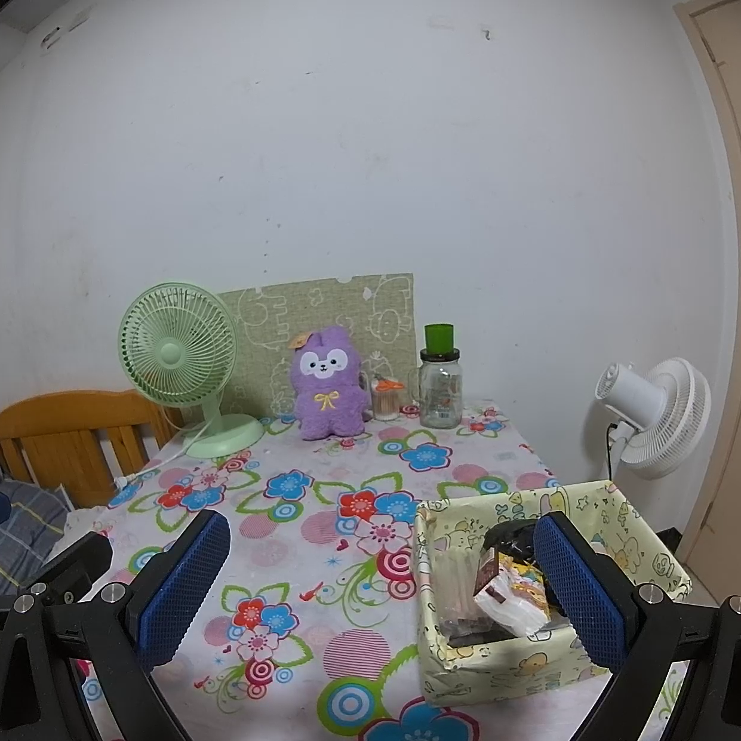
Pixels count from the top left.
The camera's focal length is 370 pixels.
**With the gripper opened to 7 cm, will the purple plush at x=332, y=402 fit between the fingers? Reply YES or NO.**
NO

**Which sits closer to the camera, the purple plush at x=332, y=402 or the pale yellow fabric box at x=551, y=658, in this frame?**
The pale yellow fabric box, by the look of it.

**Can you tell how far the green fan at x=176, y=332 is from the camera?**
Roughly 0.512 m from the viewpoint.

